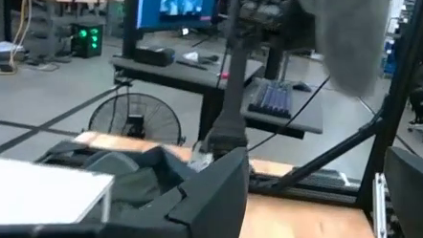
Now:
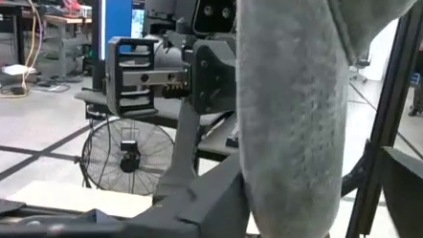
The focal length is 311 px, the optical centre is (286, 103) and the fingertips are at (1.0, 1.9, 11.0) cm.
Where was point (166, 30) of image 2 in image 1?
out of view
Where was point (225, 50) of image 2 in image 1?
[309, 3]
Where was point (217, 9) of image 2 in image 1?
out of view
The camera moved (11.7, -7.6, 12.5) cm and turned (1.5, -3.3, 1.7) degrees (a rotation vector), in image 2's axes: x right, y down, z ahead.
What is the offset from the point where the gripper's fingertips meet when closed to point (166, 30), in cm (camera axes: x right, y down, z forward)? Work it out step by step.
Match in image 1: out of view, so can't triangulate
Depth by eye ≈ 31.0 cm
Right of the camera = (x - centre x) × depth / focal length = (166 - 286) × 31.0 / 311 = -12.0 cm
Down from the camera = (y - centre y) × depth / focal length = (30 - 103) × 31.0 / 311 = -7.3 cm
Offset = (right, down, depth) - fingertips = (-12.0, -7.3, 31.0) - (1.0, 1.9, 11.0) = (-13.0, -9.2, 20.0) cm
Between the fingers? no
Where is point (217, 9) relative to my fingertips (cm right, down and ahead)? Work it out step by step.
Match in image 1: out of view, so can't triangulate
Depth by eye ≈ 27.9 cm
Right of the camera = (x - centre x) × depth / focal length = (217 - 286) × 27.9 / 311 = -6.2 cm
Down from the camera = (y - centre y) × depth / focal length = (9 - 103) × 27.9 / 311 = -8.4 cm
Offset = (right, down, depth) - fingertips = (-6.2, -8.4, 27.9) - (1.0, 1.9, 11.0) = (-7.2, -10.3, 16.9) cm
Between the fingers? no
